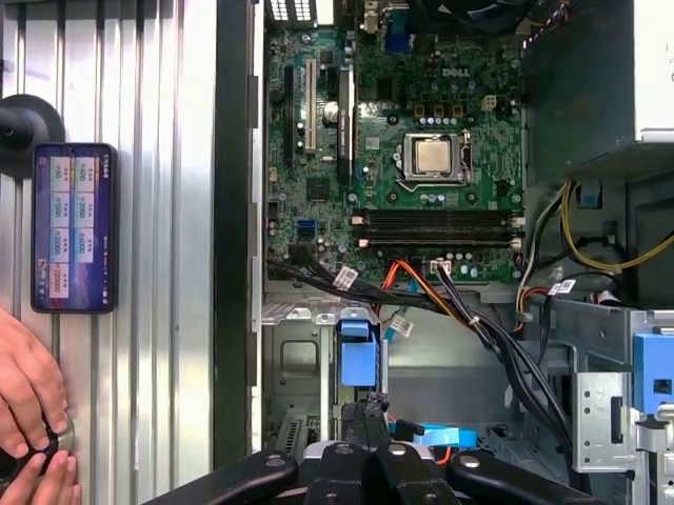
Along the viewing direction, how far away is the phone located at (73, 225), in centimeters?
40.1 cm
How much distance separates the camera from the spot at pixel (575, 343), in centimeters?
30.9 cm
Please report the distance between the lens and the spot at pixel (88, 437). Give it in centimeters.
41.2 cm
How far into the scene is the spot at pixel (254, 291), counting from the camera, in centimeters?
24.4 cm
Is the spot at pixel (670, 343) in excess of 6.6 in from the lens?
Yes
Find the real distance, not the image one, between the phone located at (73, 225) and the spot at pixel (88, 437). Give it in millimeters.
211 mm
